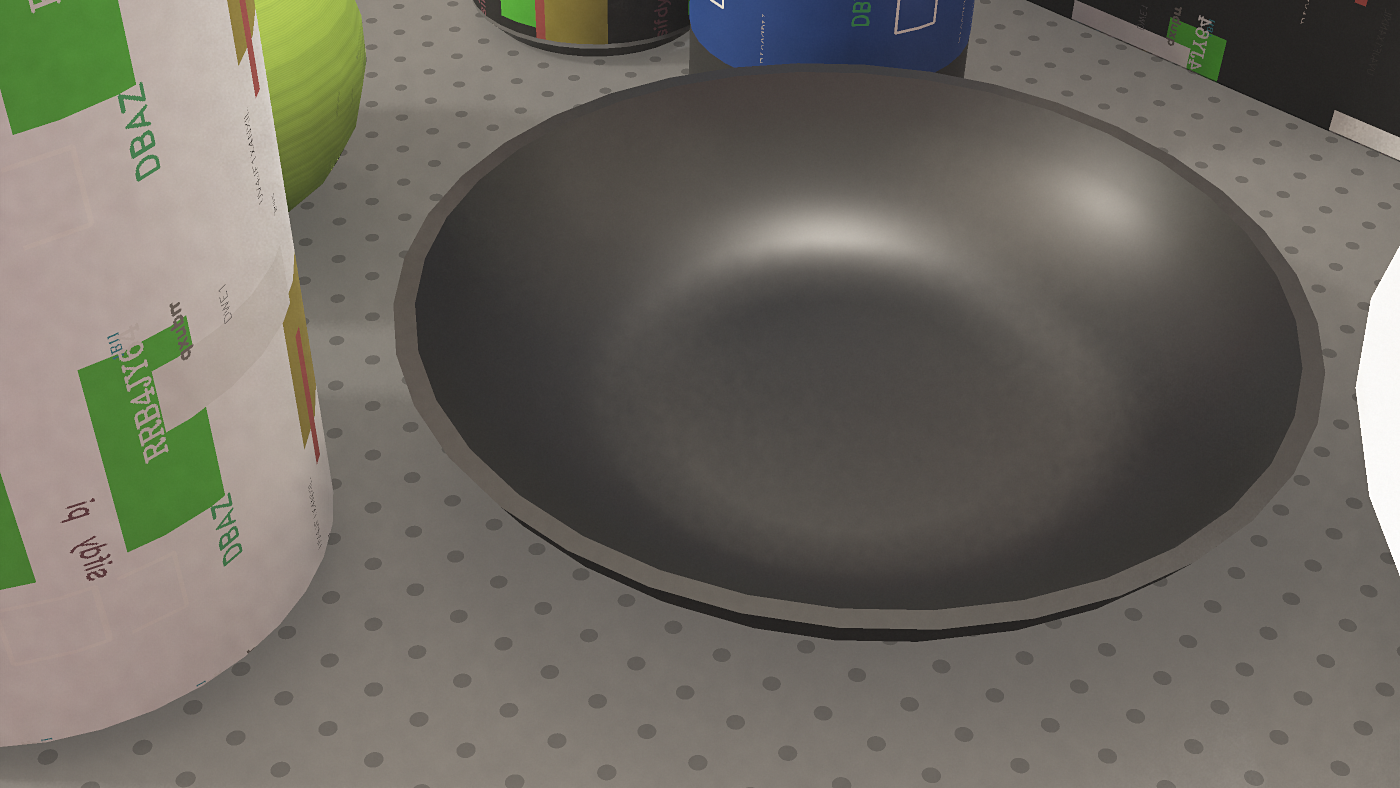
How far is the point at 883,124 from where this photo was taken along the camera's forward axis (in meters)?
0.29

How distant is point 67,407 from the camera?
0.590ft

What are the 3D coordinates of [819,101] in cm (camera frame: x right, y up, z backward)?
(2.0, 5.0, -29.5)

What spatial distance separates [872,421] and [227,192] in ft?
0.36

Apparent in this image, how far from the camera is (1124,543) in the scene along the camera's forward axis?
229mm

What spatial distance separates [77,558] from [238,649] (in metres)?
0.03

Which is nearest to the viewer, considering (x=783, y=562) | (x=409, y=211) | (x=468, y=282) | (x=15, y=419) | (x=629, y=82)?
(x=15, y=419)

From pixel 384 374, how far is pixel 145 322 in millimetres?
90

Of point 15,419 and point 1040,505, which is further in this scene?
point 1040,505

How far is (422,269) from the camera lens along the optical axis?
24.8 cm

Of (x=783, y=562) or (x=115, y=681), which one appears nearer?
(x=115, y=681)

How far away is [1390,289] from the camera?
25.8 cm

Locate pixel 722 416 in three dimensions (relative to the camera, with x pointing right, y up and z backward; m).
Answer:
(0.003, -0.003, -0.259)

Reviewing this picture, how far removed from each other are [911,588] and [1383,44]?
0.518ft

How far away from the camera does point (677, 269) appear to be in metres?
0.28

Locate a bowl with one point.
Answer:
(858, 350)

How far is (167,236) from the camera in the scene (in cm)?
17.9

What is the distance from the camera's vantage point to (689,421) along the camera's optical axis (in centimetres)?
25.8
